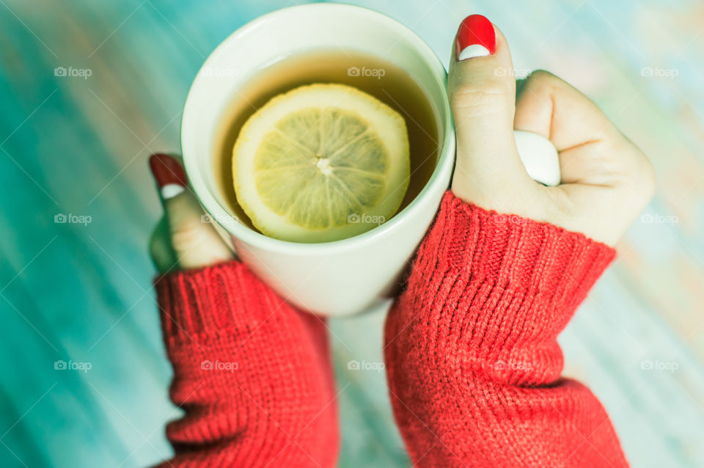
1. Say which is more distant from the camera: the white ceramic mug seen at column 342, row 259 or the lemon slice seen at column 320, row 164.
I think the lemon slice.
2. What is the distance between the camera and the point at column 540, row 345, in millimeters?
About 258 mm from the camera.
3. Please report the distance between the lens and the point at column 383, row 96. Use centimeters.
26.4 cm or so.
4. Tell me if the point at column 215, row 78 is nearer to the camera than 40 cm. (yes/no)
Yes
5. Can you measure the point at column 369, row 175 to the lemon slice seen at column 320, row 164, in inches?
Close to 0.7 in.
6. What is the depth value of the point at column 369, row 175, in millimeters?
248 mm from the camera.
